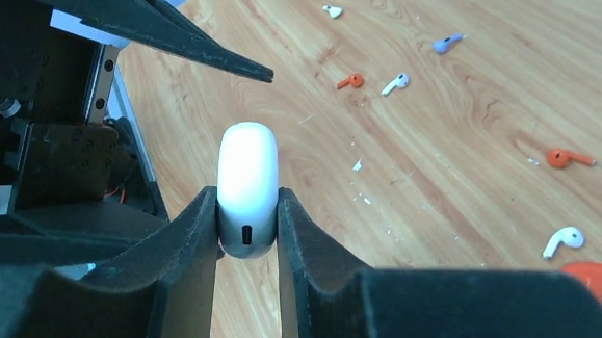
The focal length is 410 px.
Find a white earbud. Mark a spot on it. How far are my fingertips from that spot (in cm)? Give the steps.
Where the fingertips would meet: at (248, 198), depth ≈ 14.9 cm
White earbud: at (246, 193), depth ≈ 12.4 cm
Forward = object depth - fingertip depth = 12.4 - 14.9 = -2.5 cm
Right of the fingertips ≈ 0.1 cm
Down from the fingertips ≈ -0.5 cm
Distance = √(forward² + right² + down²) = √((-2.5)² + 0.1² + (-0.5)²) = 2.6 cm
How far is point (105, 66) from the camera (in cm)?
20.3
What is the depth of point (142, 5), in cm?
15.0
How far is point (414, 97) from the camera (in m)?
0.44
